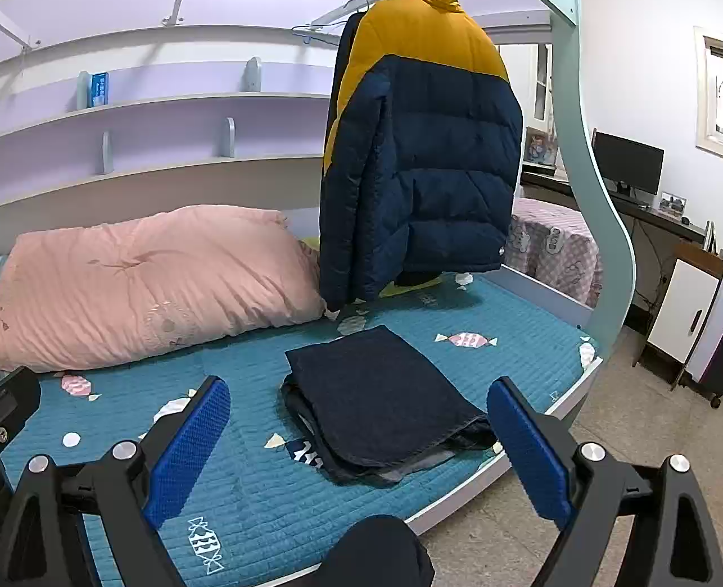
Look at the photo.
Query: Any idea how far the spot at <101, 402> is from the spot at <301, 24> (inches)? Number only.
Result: 55.7
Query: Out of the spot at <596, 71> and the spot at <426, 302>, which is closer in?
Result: spot at <426, 302>
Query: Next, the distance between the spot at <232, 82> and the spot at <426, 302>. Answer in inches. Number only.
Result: 40.9
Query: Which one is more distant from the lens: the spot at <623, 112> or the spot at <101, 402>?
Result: spot at <623, 112>
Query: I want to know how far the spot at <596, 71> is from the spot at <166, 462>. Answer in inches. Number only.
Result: 127.5
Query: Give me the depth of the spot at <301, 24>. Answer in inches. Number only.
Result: 41.2
